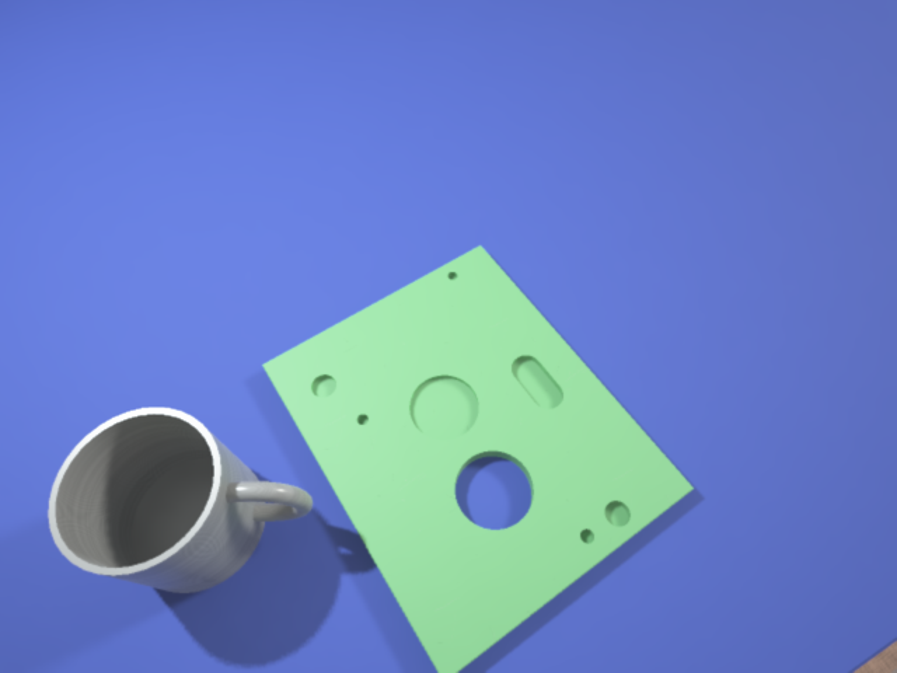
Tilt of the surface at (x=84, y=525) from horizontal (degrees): 90°
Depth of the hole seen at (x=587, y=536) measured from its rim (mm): 6 millimeters
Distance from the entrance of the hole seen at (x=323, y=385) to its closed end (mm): 5 millimeters
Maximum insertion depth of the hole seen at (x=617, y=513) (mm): 6 millimeters
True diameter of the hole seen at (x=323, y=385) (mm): 16 millimeters
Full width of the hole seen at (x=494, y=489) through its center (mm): 47 millimeters
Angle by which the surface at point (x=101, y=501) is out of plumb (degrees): 0°
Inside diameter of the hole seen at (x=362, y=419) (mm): 7 millimeters
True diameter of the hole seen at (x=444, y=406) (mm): 44 millimeters
